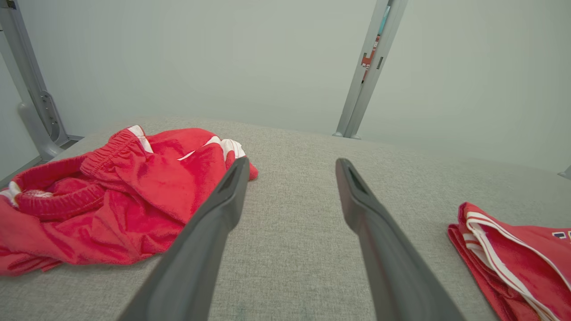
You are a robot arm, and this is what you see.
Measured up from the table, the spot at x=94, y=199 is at 2.2 cm.
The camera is 18.7 cm above the table.
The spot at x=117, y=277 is 0.0 cm above the table.
